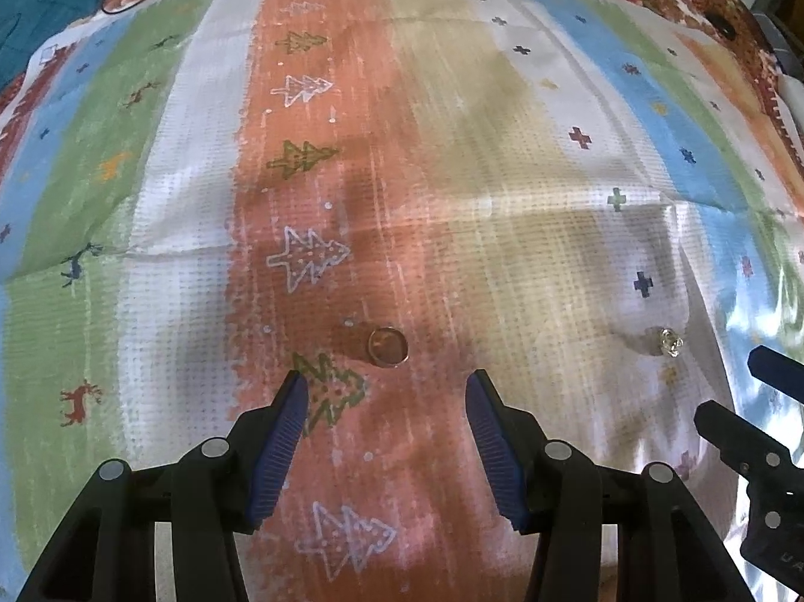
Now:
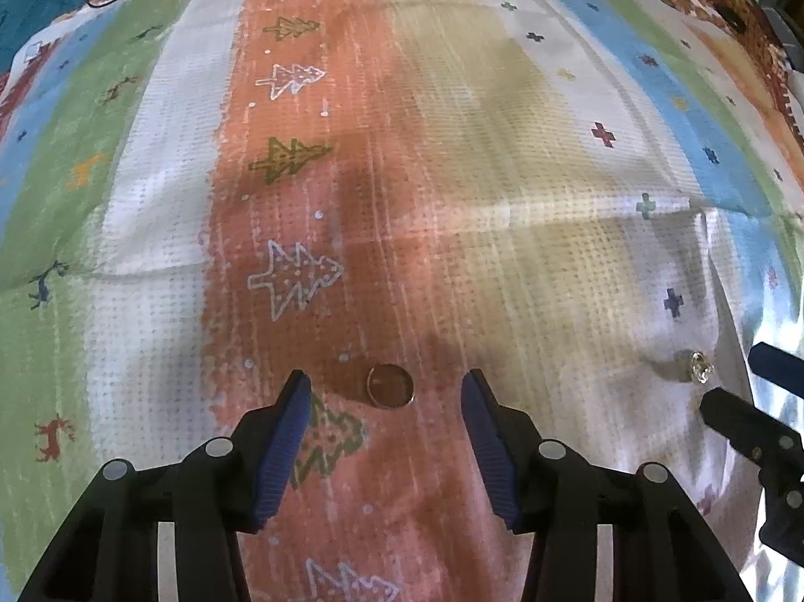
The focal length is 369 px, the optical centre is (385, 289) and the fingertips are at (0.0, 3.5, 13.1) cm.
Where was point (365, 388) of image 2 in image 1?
[367, 349]
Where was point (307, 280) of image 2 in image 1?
[319, 259]
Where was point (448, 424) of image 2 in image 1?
[438, 381]
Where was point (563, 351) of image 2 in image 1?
[538, 321]
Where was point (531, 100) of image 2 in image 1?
[515, 109]
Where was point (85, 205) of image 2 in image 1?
[115, 196]
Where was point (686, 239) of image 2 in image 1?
[655, 228]
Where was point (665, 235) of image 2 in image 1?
[635, 225]
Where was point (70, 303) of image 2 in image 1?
[103, 280]
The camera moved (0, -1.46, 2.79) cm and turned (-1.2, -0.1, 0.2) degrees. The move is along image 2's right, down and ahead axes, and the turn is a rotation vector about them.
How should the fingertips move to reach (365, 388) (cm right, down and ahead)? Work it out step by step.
Same point in image 1: (367, 349)
Lens distortion: small
With the camera's turn undone = (367, 349) rotated by (1.2, 0.1, -0.2) degrees = (368, 341)
Shift in y = 341 - 388 = -47 px
Pixels from centre = 341 - 289 = 52 px
Depth = (focal length * move down - pixels from centre * move ahead) / shift = (369 * (-1.46) - 52 * 2.79) / (-47) = (-538.74 - 145.08) / (-47) = -683.82 / (-47) = 14.5 cm
Right of the camera = (x - centre x) * depth / focal length = (365 - 385) * 14.5 / 369 = -0.8 cm
Down from the camera = (y - centre y) * depth / focal length = (388 - 289) * 14.5 / 369 = 3.9 cm
Offset = (right, down, depth) - fingertips = (-0.8, 3.9, 14.5) - (0.0, 3.5, 13.1) = (-0.8, 0.4, 1.4) cm
Between the fingers? maybe
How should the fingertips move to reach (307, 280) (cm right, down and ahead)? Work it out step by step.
Same point in image 1: (319, 259)
Lens distortion: small
With the camera's turn undone = (319, 259) rotated by (1.2, 0.1, -0.2) degrees = (319, 251)
Shift in y = 251 - 280 = -29 px
Pixels from centre = 251 - 289 = -38 px
Depth = (focal length * move down - pixels from centre * move ahead) / shift = (369 * (-1.46) - (-38) * 2.79) / (-29) = (-538.74 - (-106.02)) / (-29) = -432.72 / (-29) = 14.9 cm
Right of the camera = (x - centre x) * depth / focal length = (307 - 385) * 14.9 / 369 = -3.1 cm
Down from the camera = (y - centre y) * depth / focal length = (280 - 289) * 14.9 / 369 = -0.4 cm
Offset = (right, down, depth) - fingertips = (-3.1, -0.4, 14.9) - (0.0, 3.5, 13.1) = (-3.1, -3.9, 1.8) cm
Between the fingers? no
